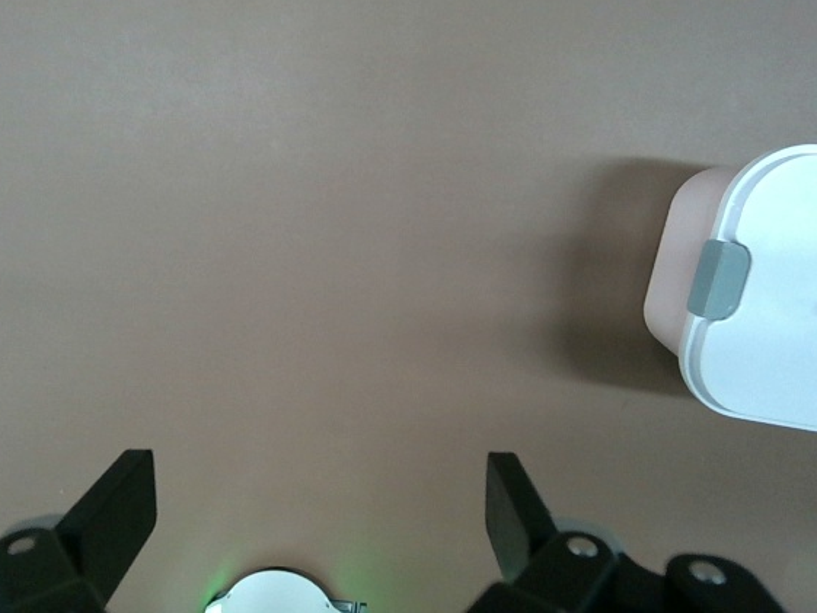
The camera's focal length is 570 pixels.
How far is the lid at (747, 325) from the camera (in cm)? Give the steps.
Actual size ≈ 21.4 cm
Edges: (747, 166), (747, 418)
Size in the image = 418 − 166 = 252 px
Distance = focal length × actual size ÷ size in the image = 570 × 21.4 ÷ 252 = 48.4 cm
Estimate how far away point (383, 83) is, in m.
0.58
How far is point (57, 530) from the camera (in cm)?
11.6
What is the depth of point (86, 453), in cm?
67.5
